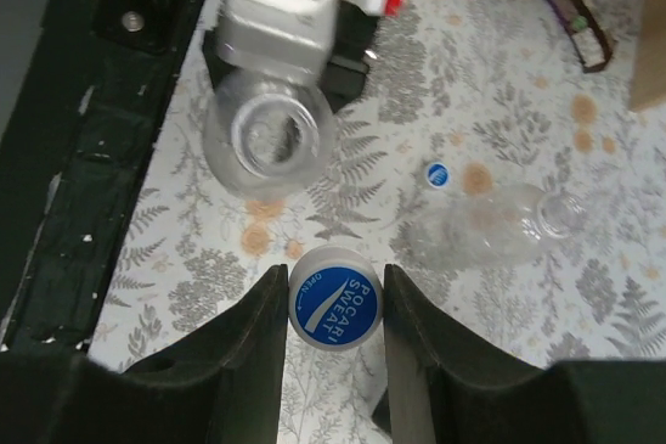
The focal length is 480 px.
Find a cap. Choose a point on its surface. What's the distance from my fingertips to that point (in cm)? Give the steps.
Where the fingertips would meet: at (337, 277), depth ≈ 14.9 cm
Cap: at (334, 307), depth ≈ 13.8 cm
Forward = object depth - fingertip depth = 13.8 - 14.9 = -1.1 cm
Right of the fingertips ≈ -0.1 cm
Down from the fingertips ≈ 0.7 cm
Distance = √(forward² + right² + down²) = √((-1.1)² + (-0.1)² + 0.7²) = 1.3 cm
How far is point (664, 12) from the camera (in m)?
0.600
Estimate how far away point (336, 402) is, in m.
0.469
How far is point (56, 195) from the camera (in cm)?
43.0
